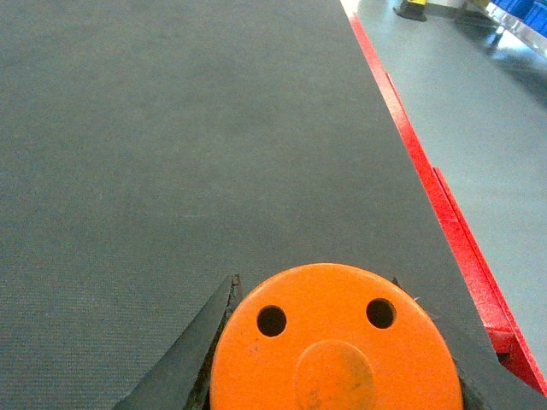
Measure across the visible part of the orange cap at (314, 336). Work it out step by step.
Actual span ≈ 4.3 cm
Edges: (220, 336), (441, 336)
Span in the image = 441 - 220 = 221 px
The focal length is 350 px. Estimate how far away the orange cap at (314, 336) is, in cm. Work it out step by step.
Depth = focal length · actual span / span in the image = 350 · 4.3 / 221 = 6.8 cm
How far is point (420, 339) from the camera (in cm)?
6.6
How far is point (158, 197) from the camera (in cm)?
33.8
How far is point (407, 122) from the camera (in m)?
0.530
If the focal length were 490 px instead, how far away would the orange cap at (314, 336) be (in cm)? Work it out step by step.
Depth = focal length · actual span / span in the image = 490 · 4.3 / 221 = 9.5 cm
